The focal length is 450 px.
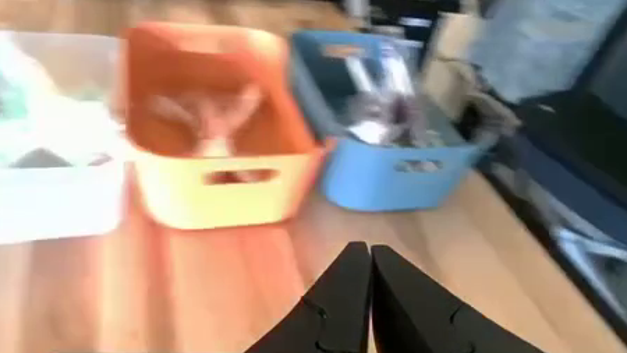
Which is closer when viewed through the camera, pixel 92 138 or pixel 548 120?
pixel 92 138

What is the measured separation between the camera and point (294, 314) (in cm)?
7.0

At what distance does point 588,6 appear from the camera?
1895 millimetres

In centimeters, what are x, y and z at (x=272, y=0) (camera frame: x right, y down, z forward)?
(-6.6, -28.7, 75.0)

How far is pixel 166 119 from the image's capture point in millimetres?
424

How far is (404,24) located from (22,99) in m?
0.71

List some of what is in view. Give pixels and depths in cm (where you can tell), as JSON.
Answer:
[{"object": "grey bin", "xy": [389, 168], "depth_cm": 34.9}, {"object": "orange bin", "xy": [215, 148]}]

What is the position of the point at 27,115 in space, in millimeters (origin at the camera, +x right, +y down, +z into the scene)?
(-189, -40, 304)

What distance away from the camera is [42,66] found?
39.7cm

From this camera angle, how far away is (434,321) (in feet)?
0.22

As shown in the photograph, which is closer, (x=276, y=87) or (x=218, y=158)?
(x=218, y=158)

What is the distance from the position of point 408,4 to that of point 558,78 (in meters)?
1.56

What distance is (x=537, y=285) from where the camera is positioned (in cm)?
36.2

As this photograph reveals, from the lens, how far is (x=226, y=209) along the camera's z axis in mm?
322

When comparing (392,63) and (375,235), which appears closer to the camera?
(375,235)

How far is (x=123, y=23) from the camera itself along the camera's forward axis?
1.907ft

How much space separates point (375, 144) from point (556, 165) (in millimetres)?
1057

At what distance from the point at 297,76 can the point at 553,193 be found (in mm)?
1064
